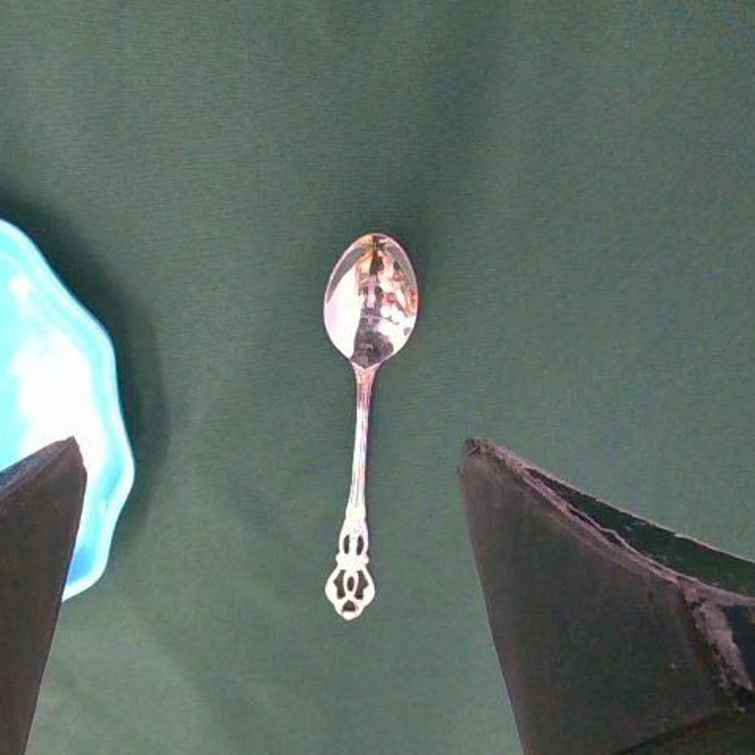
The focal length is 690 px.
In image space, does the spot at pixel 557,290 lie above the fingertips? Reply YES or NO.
YES.
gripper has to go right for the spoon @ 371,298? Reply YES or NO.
YES
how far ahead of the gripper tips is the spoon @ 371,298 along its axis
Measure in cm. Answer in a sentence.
The spoon @ 371,298 lies ahead of the gripper tips, along the gripper axis, by 9.1 centimeters.
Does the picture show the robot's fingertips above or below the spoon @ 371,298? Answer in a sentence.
In the picture, the robot's fingertips are below the spoon @ 371,298.
